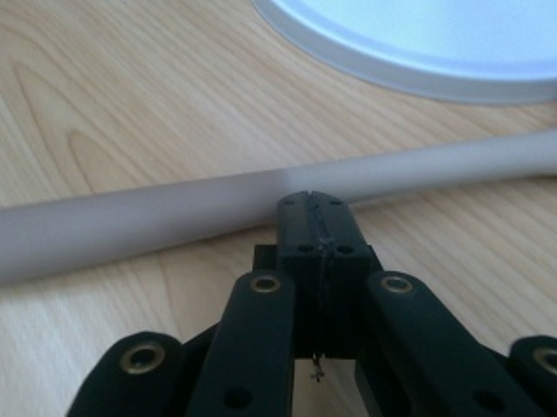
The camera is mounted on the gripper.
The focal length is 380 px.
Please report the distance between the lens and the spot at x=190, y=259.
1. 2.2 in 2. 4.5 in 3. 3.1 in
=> 2. 4.5 in
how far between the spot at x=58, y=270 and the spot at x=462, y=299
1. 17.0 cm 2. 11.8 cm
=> 2. 11.8 cm
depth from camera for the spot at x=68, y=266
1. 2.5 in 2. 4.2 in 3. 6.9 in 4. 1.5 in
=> 2. 4.2 in
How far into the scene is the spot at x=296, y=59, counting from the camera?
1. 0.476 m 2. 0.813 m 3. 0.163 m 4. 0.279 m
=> 3. 0.163 m
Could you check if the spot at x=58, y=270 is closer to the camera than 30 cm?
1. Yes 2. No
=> 1. Yes
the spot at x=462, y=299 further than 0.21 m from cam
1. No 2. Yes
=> 1. No
